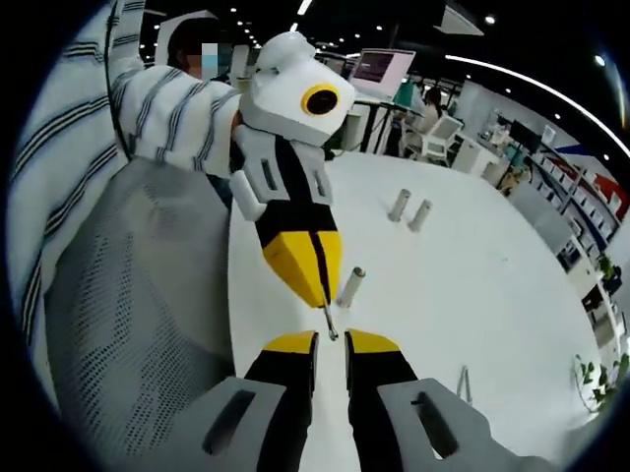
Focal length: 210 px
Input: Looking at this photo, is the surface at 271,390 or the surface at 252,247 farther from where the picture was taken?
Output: surface at 252,247
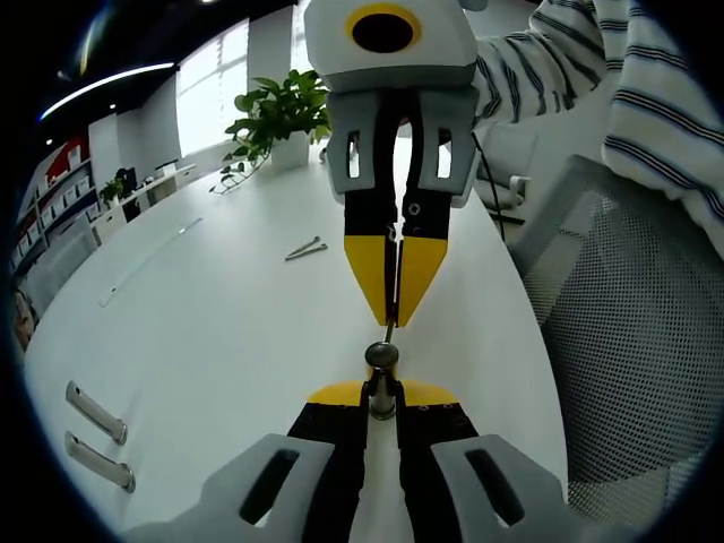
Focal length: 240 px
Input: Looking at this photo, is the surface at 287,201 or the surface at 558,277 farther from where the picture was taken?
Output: surface at 287,201
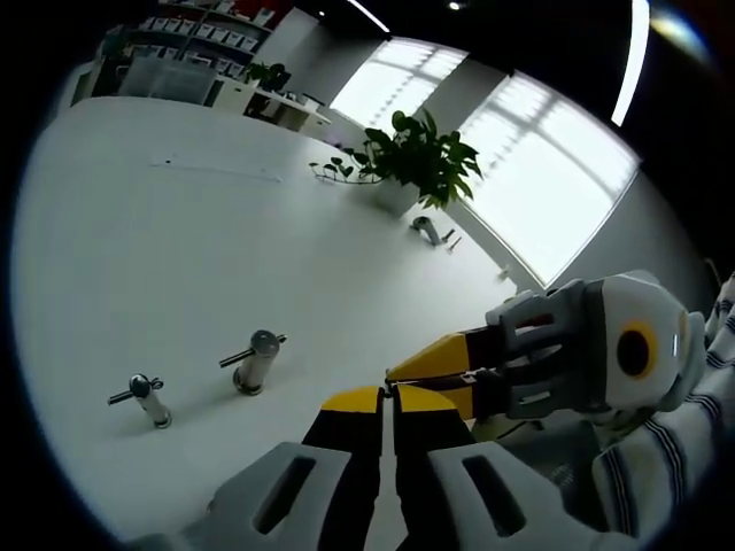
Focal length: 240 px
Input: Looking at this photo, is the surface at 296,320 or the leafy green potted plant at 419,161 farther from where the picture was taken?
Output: leafy green potted plant at 419,161
